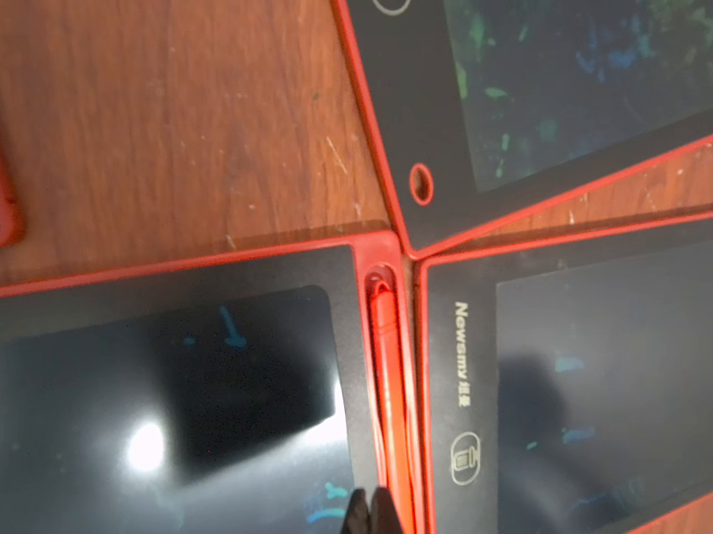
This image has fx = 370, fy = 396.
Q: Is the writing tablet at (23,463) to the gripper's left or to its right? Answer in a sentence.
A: In this image, the writing tablet at (23,463) sits on the gripper's left.
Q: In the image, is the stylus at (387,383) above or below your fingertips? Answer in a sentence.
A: The stylus at (387,383) appears above the fingertips in the image.
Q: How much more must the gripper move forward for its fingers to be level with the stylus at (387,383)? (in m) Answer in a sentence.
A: The stylus at (387,383) lies ahead of the gripper tips, along the gripper axis, by 0.030 m.
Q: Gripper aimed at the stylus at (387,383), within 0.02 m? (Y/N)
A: Y.
